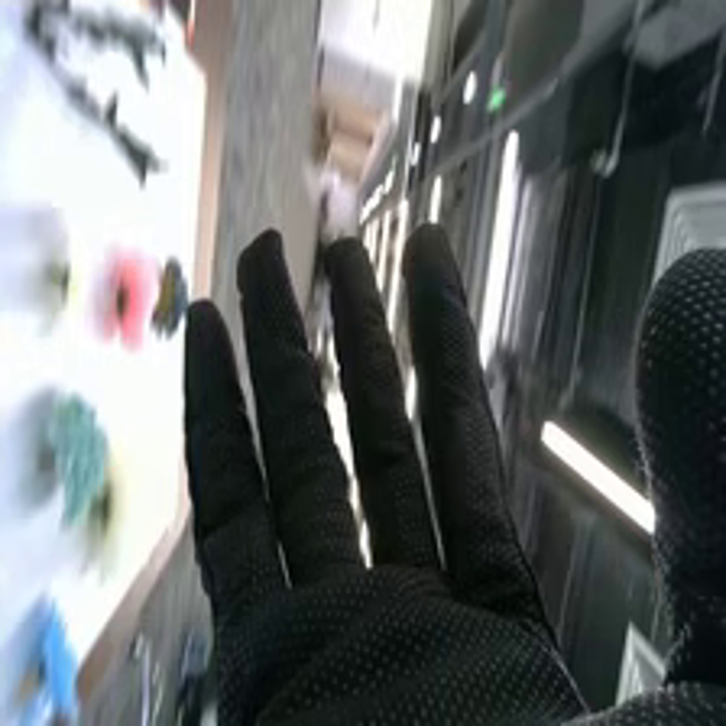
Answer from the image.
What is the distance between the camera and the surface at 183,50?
34.1 centimetres
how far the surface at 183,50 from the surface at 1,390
22.5 centimetres
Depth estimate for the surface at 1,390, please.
20.2 centimetres
